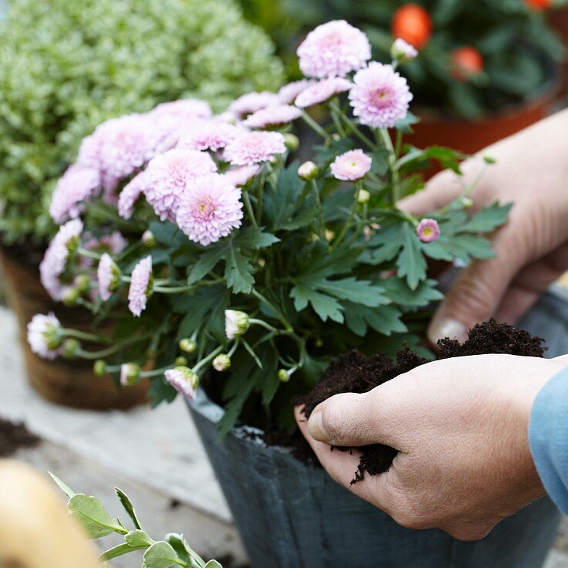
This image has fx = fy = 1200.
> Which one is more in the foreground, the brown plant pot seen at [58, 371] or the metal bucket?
the metal bucket
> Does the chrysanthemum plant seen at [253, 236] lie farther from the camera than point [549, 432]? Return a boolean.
true
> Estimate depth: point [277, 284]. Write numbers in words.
five hundred forty-four millimetres
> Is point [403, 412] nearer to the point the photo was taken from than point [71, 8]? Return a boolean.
true
